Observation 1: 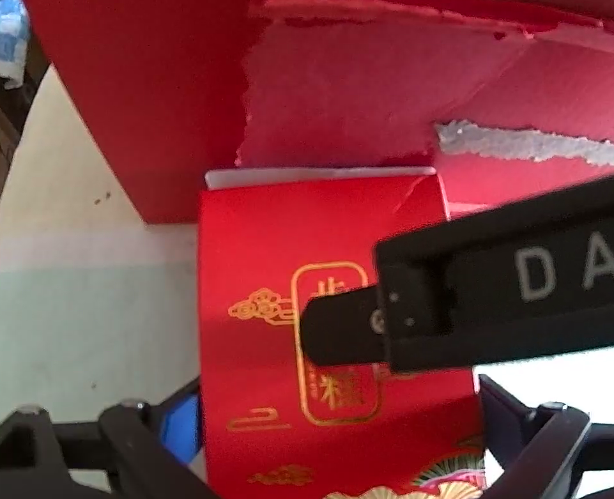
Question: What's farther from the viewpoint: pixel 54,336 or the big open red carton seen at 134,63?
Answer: That would be pixel 54,336.

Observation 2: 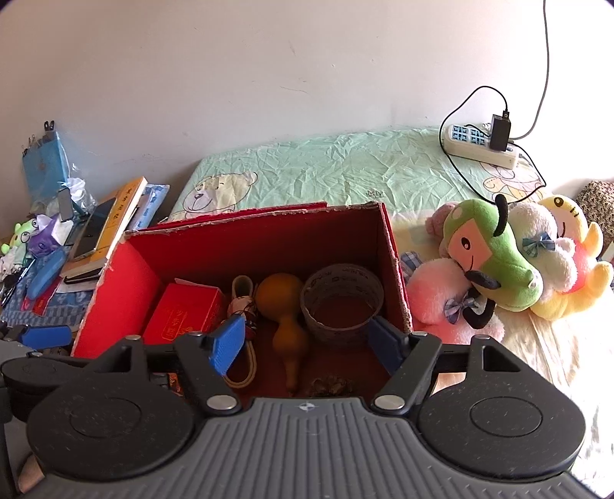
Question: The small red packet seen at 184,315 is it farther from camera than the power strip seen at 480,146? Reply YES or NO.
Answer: NO

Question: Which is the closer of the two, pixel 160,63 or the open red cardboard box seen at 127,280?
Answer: The closer one is the open red cardboard box seen at 127,280.

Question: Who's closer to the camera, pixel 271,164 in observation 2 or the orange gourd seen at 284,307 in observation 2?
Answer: The orange gourd seen at 284,307 in observation 2 is in front.

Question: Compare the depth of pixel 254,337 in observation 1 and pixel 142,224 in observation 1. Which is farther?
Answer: Pixel 142,224 in observation 1 is the farther one.

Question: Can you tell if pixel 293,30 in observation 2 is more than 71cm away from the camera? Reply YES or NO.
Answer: NO

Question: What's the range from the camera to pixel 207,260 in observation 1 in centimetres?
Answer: Pixel 207,260 in observation 1 sits about 12.9cm away.

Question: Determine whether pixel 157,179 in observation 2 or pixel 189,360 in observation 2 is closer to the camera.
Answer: The nearer one is pixel 189,360 in observation 2.

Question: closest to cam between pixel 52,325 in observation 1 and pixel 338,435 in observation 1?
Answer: Pixel 338,435 in observation 1 is closer.

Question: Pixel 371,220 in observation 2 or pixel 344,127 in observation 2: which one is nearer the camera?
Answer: Pixel 371,220 in observation 2, I think.

